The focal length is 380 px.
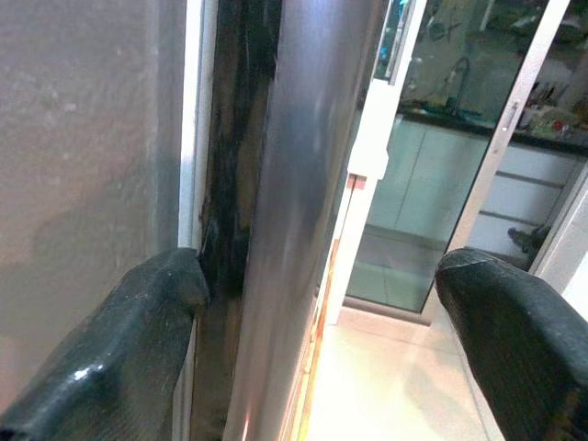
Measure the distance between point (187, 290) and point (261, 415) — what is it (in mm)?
52

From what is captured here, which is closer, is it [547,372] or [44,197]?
[547,372]

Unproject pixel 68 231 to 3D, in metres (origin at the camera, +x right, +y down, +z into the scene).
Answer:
(-0.060, 0.003, 0.098)

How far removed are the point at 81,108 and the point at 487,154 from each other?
118.3 centimetres

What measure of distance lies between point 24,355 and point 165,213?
74mm

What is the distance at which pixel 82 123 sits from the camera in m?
0.085

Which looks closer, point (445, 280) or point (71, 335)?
point (71, 335)

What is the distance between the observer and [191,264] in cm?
8.9

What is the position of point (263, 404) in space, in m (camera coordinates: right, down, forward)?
(-0.010, 0.054, 0.111)

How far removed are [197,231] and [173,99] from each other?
0.031m

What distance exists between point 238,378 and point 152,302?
0.158ft

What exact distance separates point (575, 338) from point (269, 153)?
0.208 feet

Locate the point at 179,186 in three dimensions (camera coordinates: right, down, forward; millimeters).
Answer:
(-30, -9, 95)

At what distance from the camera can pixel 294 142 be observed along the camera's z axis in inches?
3.04

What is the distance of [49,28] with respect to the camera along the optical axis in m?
0.075

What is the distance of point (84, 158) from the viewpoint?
0.089 m

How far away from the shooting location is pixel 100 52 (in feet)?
0.255

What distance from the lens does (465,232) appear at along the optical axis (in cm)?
120.8

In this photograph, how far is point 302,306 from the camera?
96 millimetres

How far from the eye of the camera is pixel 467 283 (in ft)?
0.285

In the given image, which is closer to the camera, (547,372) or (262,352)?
(547,372)
